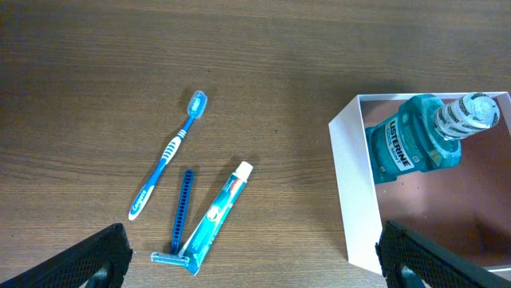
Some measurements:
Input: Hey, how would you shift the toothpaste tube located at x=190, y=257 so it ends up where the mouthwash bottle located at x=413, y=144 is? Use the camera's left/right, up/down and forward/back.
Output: right by 23.1 cm, up by 13.3 cm, back by 5.3 cm
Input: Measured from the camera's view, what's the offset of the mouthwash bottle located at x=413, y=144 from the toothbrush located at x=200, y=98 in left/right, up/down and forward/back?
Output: right by 23.0 cm, down by 6.2 cm, back by 10.0 cm
